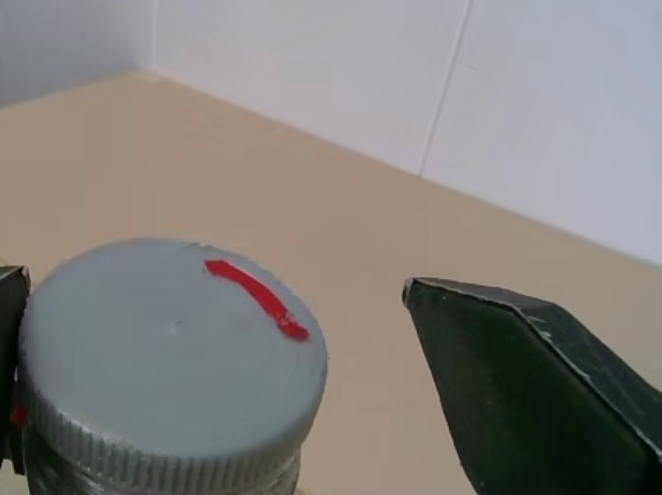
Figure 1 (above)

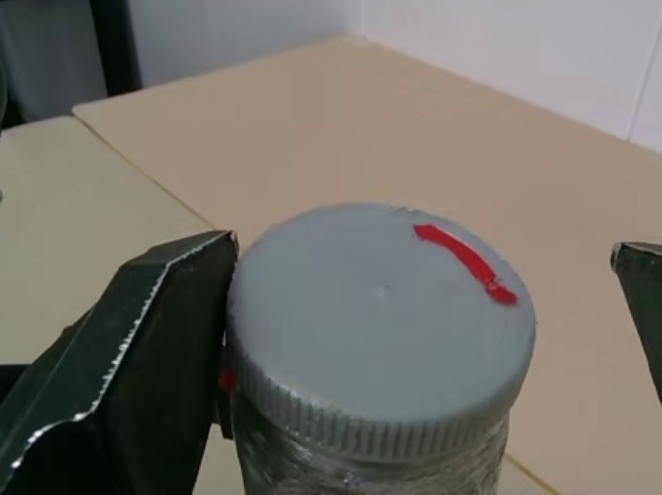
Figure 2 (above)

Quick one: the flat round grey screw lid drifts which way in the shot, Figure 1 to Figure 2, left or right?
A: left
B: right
B
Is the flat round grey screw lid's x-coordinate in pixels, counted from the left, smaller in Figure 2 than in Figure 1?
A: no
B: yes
A
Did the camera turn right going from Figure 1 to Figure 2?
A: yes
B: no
B
